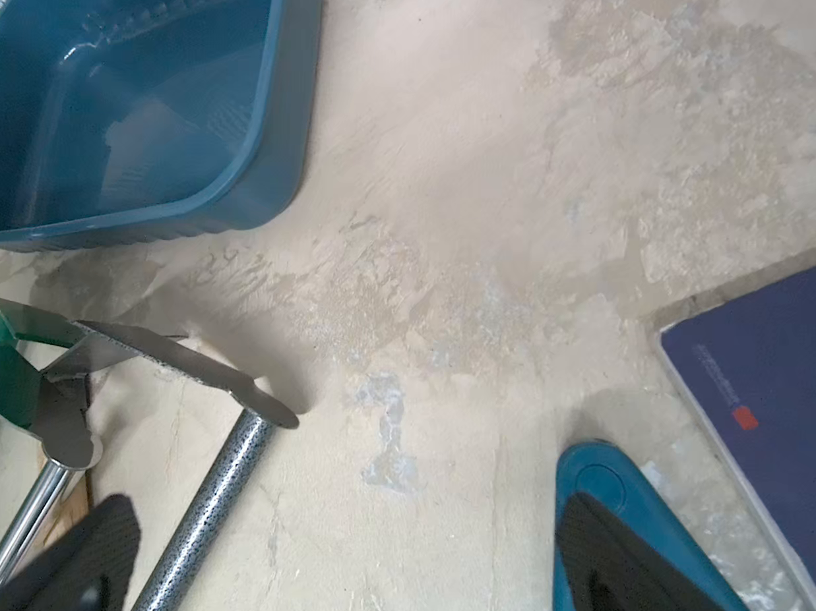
Prompt: Can you see if the speckled grey shaft @ <171, 577> is left of the fingertips?
Response: yes

Prompt: in the cam frame, jaws up or down toward the speckled grey shaft @ <171, 577>
Response: The answer is down.

Prompt: How far does the hand have to reach forward to get level with the speckled grey shaft @ <171, 577>, in m?
Response: The speckled grey shaft @ <171, 577> is 0.085 metres ahead.

